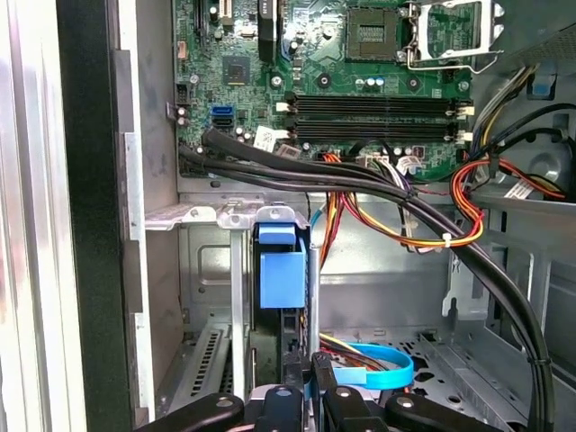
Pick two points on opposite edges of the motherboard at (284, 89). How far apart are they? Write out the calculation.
True size ~ 24.1 cm
Edges: (175, 89), (469, 89)
Size in pixels = 469 - 175 = 294 px
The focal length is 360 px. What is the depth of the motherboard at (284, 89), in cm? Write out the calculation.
Distance from the camera = focal length * true size / size in pixels = 360 * 24.1 / 294 = 29.5 cm
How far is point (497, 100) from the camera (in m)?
0.292
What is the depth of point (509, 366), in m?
0.253
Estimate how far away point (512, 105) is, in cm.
30.7
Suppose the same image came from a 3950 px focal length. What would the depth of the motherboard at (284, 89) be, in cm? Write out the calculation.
Distance from the camera = focal length * true size / size in pixels = 3950 * 24.1 / 294 = 323.8 cm
